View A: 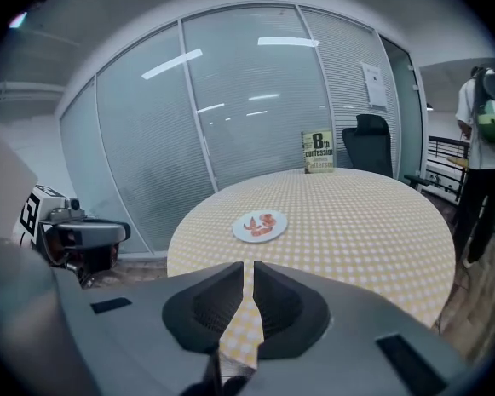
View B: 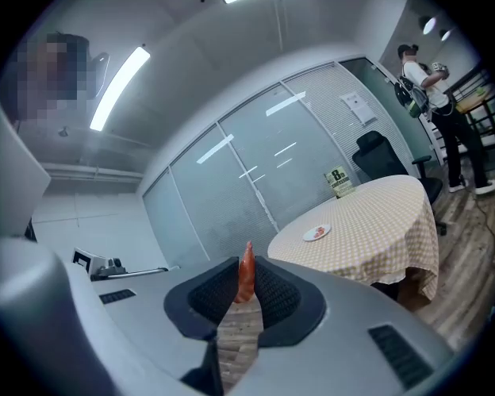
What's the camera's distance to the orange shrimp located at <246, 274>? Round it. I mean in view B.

Roughly 10 cm from the viewpoint.

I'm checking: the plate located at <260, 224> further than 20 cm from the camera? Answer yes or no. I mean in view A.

yes

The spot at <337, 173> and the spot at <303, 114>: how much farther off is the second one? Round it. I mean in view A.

Around 26 cm deeper.

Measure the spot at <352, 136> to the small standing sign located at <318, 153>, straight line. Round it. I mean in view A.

About 48 cm apart.

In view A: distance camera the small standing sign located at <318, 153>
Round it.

Its depth is about 67 cm.

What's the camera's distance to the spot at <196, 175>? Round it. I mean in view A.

Close to 103 cm.

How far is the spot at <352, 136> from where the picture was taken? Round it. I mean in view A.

Maybe 78 cm.

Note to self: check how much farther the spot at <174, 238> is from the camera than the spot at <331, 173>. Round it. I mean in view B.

My estimate is 91 cm.

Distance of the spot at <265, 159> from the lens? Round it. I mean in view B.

Roughly 139 cm from the viewpoint.

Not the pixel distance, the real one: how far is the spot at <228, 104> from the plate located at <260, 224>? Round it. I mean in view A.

Just about 95 cm.

